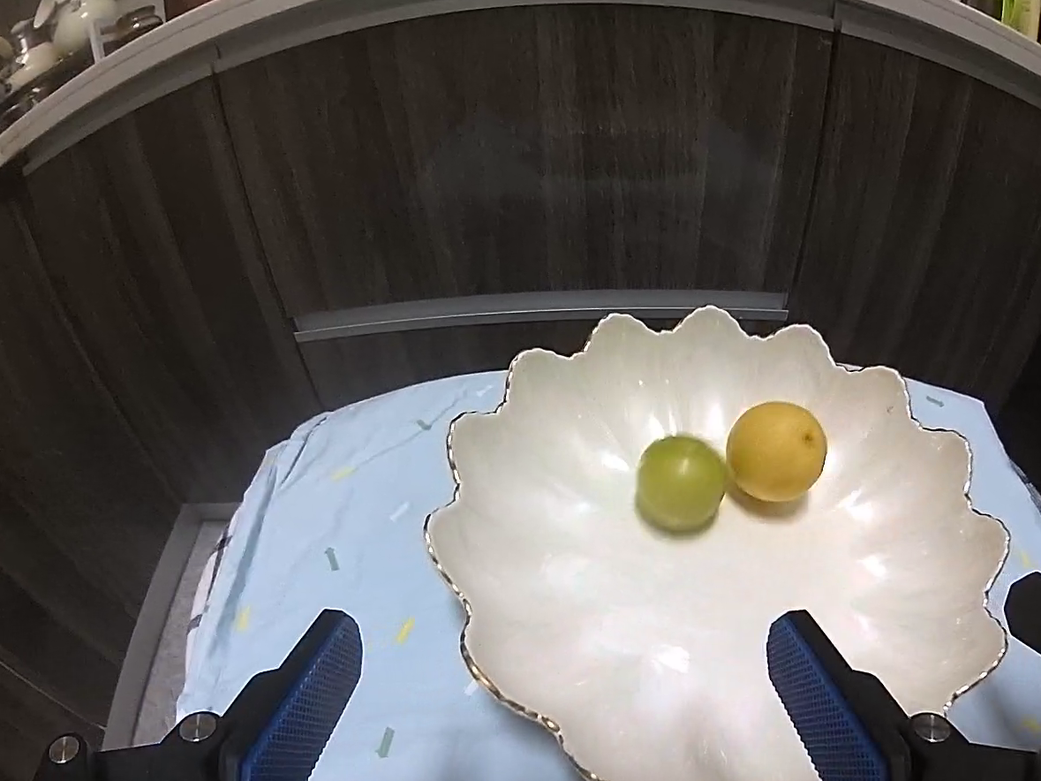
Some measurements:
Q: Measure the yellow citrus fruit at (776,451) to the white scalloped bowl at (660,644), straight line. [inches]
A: 4.5 in.
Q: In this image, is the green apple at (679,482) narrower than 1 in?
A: Nope.
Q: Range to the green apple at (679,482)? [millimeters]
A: 271 mm.
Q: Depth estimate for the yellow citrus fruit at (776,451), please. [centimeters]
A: 26.6 cm.
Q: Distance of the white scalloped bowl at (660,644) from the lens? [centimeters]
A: 25.4 cm.
